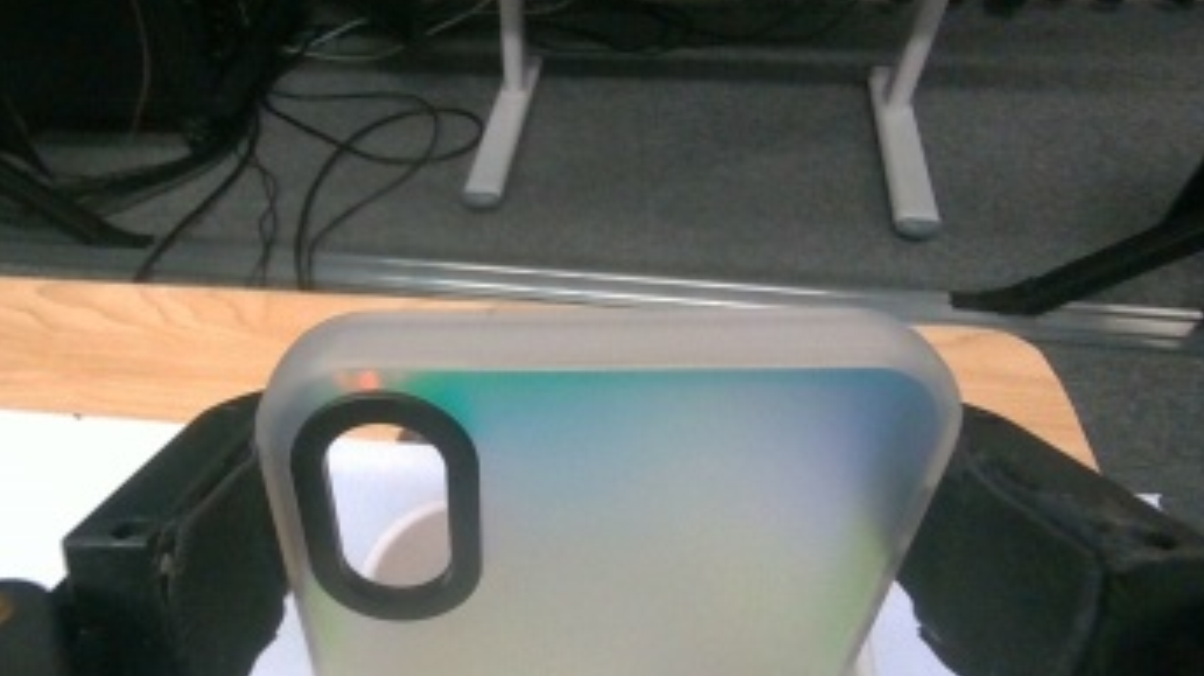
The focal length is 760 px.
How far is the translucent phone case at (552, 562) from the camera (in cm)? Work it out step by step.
Real size ≈ 6.4 cm
Endpoints: (285, 562), (901, 562)
Size in pixels = 901 - 285 = 616 px
Distance from the camera = focal length · real size / size in pixels = 760 · 6.4 / 616 = 7.9 cm
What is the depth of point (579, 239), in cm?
132.7
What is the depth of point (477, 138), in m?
1.52
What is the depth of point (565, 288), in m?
1.24
